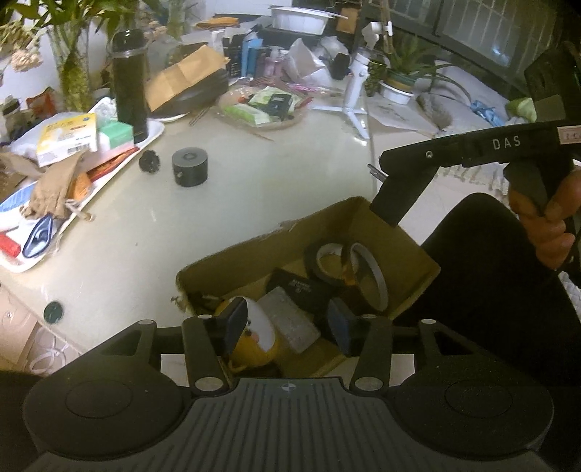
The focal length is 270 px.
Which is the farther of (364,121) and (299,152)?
(364,121)

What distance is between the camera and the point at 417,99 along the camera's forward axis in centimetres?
162.3

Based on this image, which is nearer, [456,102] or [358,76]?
[358,76]

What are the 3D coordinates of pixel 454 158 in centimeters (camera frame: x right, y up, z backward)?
(9.8, 4.9, -13.1)

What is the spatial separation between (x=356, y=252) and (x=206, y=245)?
187 millimetres

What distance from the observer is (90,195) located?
12.89 inches

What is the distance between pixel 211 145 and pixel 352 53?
3.648ft

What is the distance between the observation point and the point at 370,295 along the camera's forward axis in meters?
0.300

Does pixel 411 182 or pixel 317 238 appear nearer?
pixel 411 182

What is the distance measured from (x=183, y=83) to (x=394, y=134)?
1130 millimetres

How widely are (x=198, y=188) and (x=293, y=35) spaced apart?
73.8 cm

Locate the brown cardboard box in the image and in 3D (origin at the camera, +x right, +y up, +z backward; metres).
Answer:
[396, 240], at (0.123, 0.002, -0.290)

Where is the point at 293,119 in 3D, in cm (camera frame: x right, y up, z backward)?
(1.4, 28.6, -58.8)

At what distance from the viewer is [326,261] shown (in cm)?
32.8

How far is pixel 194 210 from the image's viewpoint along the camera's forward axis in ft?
1.212

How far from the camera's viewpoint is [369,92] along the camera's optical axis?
1446 millimetres

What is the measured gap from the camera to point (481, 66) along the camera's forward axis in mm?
1396

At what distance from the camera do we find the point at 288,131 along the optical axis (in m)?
0.573
